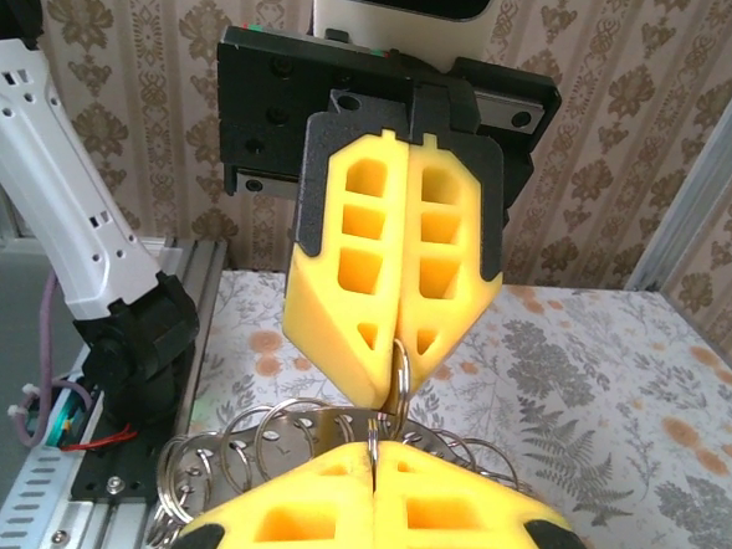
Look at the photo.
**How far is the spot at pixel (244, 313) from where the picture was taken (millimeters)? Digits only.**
616

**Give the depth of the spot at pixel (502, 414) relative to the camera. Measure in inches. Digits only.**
21.3

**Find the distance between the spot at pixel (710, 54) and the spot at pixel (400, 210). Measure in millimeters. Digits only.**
765

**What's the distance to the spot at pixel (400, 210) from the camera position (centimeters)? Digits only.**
11.6

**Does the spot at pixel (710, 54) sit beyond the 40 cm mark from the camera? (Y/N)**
Y

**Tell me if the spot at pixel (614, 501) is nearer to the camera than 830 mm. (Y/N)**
Y

